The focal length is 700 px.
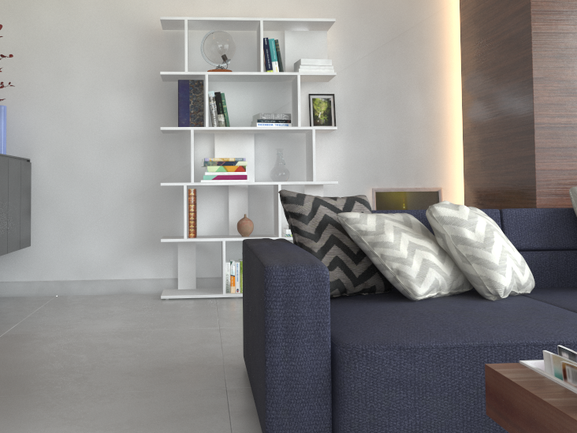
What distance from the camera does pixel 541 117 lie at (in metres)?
3.82

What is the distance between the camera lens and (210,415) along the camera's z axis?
86.7 inches

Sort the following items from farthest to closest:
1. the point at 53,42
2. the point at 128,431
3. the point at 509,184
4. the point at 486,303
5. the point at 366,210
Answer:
the point at 53,42 > the point at 509,184 > the point at 366,210 > the point at 486,303 > the point at 128,431

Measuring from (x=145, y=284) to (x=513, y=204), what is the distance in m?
2.42

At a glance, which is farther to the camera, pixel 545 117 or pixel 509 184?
pixel 509 184

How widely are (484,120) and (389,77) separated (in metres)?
0.78

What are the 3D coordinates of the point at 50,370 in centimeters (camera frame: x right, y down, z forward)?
(-93, 60, 274)

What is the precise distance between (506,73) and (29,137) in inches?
122

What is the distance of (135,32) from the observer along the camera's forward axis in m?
4.67

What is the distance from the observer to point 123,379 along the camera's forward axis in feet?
8.54

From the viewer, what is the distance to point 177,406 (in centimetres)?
229

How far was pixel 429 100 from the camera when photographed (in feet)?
16.2

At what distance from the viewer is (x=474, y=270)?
239 cm

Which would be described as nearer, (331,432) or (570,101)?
(331,432)

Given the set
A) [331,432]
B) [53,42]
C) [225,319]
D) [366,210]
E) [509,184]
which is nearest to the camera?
[331,432]

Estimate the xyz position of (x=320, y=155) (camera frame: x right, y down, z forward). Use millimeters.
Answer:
(222, -425, 4855)

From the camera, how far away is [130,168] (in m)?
4.70

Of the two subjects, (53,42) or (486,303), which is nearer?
(486,303)

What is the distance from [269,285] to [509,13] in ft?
9.65

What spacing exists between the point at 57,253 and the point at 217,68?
5.39ft

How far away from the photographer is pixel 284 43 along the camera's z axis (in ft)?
15.6

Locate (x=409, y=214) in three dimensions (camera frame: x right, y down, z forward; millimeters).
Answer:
(475, -11, 2767)

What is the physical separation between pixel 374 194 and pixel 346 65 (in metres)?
0.92
